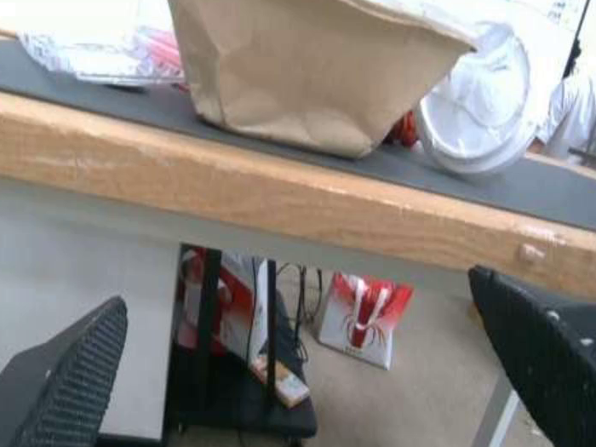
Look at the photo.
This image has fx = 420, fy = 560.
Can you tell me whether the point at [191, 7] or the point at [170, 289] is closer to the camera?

The point at [191, 7].

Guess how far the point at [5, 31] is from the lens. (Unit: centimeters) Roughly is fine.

37 cm.

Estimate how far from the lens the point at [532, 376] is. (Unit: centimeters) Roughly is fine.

9 cm.

